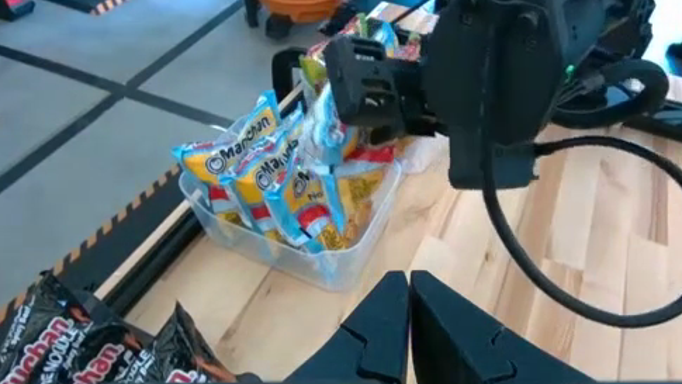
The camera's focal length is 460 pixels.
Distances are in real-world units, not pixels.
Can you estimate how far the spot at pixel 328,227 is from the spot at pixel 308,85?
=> 0.223 m
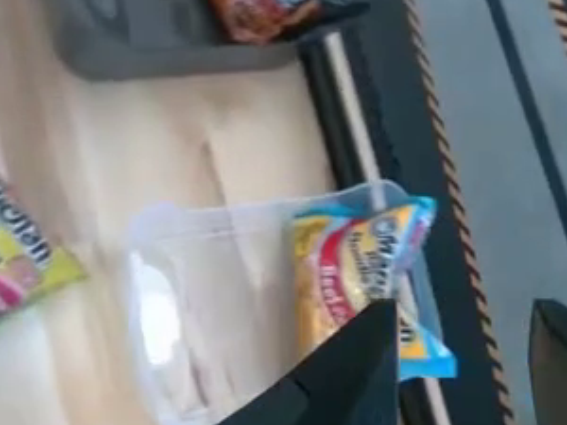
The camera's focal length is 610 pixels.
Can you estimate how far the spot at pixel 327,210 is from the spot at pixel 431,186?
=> 1.159 m
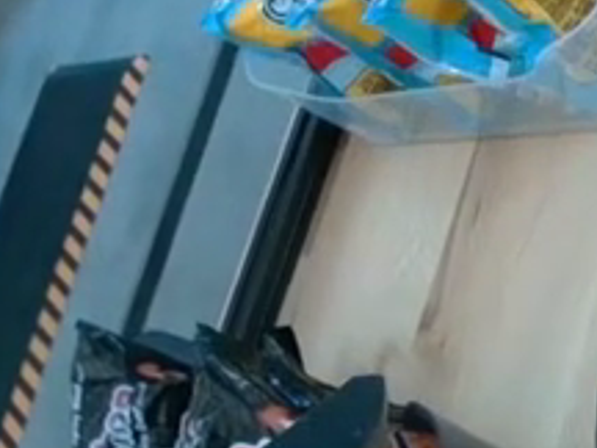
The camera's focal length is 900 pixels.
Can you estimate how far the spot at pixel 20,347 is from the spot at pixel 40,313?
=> 0.092 m
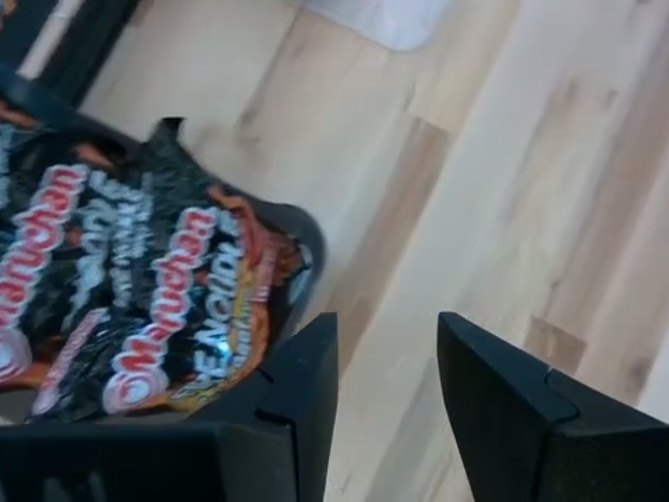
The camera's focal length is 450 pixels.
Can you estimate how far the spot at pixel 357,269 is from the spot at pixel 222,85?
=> 0.151 m
